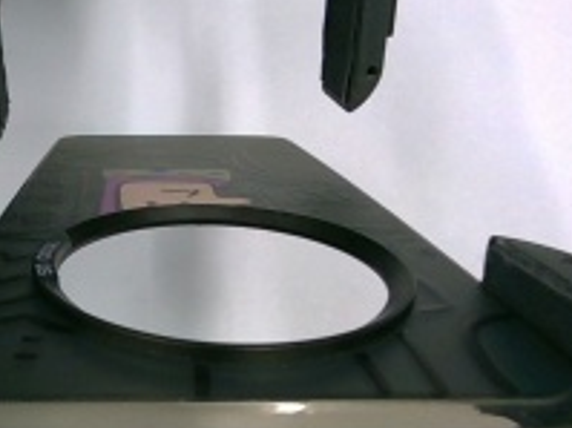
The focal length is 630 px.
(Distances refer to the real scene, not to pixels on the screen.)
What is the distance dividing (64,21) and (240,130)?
10.2 centimetres

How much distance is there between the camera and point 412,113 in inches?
12.28

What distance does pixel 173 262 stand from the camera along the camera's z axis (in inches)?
9.90

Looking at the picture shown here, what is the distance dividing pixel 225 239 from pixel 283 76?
0.09 meters

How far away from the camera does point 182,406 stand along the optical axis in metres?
0.06

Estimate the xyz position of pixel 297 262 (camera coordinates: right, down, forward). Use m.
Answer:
(0.004, 0.020, 0.264)

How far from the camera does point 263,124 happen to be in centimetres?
29.0

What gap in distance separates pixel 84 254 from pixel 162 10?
13.5 centimetres

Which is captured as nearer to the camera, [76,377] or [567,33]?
[76,377]

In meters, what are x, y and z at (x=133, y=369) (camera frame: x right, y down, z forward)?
(-0.017, 0.018, 0.069)

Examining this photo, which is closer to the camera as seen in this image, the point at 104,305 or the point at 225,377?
the point at 225,377

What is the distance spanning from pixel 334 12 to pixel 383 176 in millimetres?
122

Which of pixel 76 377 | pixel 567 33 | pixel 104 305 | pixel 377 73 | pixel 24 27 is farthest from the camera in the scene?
pixel 567 33

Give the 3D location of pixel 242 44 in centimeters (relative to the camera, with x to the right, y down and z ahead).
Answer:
(-2.2, -8.3, 30.8)

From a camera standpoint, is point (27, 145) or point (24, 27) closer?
point (27, 145)

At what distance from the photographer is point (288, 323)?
0.25m

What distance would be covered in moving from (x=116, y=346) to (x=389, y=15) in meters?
0.13

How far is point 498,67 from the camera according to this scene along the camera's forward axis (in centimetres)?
33.6

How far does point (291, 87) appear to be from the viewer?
11.93 inches

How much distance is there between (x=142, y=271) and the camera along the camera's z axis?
0.25m

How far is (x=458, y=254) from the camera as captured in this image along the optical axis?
0.28 m

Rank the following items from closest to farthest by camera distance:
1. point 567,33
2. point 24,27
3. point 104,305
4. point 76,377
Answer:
point 76,377 < point 104,305 < point 24,27 < point 567,33
